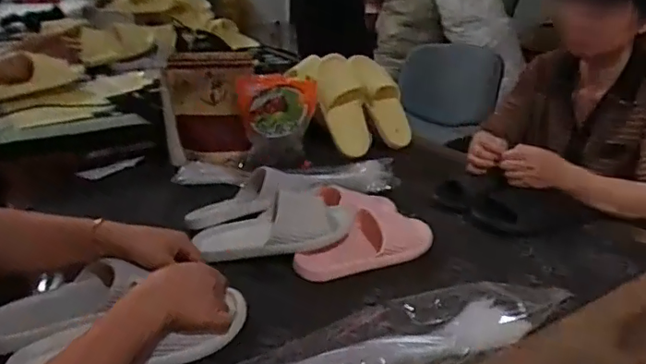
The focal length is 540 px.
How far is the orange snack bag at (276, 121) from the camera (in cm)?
116.3
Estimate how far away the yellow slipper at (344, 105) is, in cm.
132.4
